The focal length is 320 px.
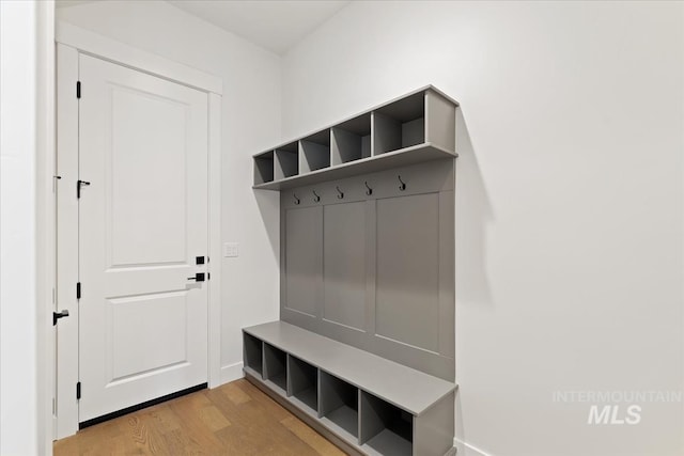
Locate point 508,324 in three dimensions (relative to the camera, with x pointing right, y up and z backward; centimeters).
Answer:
(86, -50, -166)

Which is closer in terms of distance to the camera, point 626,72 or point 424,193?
point 626,72

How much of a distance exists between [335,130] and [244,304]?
1.72m

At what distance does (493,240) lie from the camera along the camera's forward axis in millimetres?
1713

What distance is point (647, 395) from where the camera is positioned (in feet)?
4.20

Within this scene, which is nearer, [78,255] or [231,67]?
[78,255]

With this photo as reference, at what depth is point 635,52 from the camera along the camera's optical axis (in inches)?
51.7

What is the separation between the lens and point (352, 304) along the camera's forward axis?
241 centimetres

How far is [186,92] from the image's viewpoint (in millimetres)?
2545

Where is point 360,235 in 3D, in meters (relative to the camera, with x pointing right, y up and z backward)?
(0.14, -0.06, -2.37)

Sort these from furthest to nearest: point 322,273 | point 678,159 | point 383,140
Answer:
point 322,273 > point 383,140 > point 678,159

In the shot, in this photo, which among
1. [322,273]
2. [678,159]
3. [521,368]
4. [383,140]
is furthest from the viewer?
[322,273]

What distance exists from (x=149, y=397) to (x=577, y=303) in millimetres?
2786

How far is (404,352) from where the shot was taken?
205 centimetres

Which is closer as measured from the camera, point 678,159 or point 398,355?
point 678,159

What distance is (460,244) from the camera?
1840 millimetres

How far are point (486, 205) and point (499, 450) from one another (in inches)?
50.5

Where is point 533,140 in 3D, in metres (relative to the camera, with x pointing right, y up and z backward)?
(0.94, 0.43, -1.58)

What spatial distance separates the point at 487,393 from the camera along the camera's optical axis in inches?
67.8

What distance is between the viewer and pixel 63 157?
6.61 feet

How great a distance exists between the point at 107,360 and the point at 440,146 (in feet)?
8.40

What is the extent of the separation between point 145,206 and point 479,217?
7.45ft

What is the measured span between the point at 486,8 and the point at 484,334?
177cm
